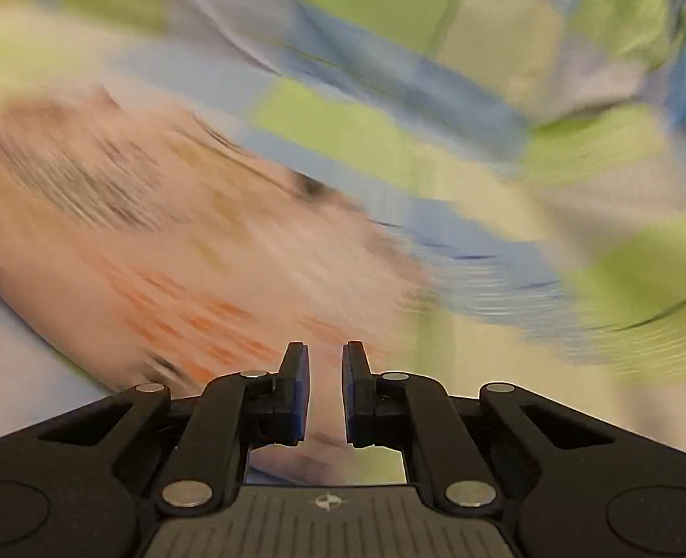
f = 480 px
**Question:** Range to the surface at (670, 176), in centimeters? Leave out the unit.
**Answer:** 38.2

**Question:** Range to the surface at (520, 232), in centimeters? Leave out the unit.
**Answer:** 43.4

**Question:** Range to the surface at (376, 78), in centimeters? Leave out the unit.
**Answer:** 54.1

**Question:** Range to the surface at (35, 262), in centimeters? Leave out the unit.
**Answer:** 19.2

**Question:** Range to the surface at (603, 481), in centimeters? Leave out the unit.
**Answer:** 5.7

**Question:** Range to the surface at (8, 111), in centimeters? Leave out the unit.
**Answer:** 25.9

